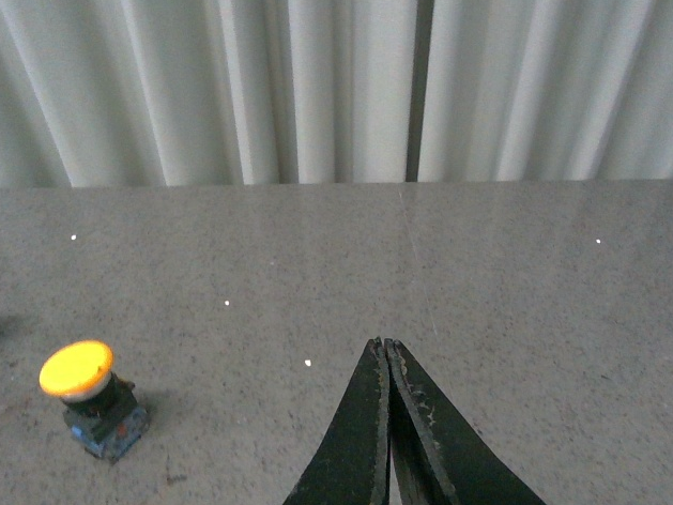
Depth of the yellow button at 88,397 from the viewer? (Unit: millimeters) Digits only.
253
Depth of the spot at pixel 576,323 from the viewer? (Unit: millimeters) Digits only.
400
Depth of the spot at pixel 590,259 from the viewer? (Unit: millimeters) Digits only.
490
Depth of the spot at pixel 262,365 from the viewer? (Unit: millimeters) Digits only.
356
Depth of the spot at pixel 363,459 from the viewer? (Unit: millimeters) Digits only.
63
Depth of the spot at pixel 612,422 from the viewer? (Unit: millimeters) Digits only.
309
